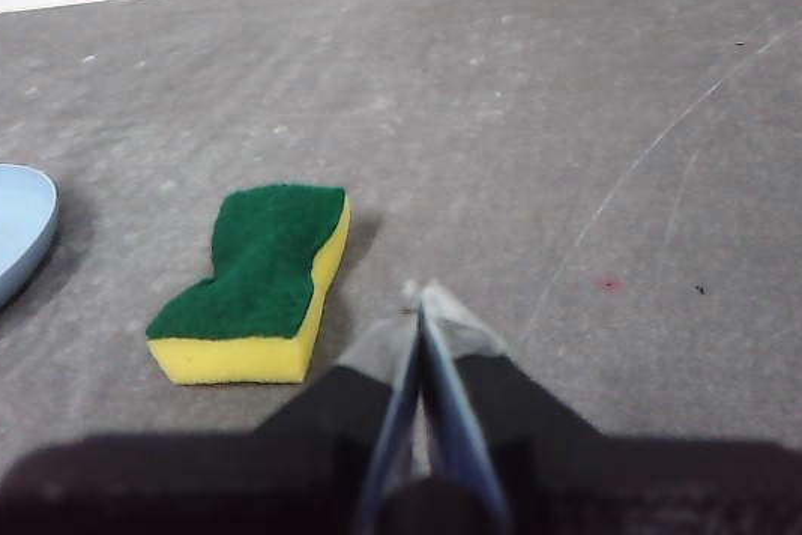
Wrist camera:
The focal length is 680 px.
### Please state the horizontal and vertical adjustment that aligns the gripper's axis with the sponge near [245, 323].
left by 0.071 metres, down by 0.083 metres

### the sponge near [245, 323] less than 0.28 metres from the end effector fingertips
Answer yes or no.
yes

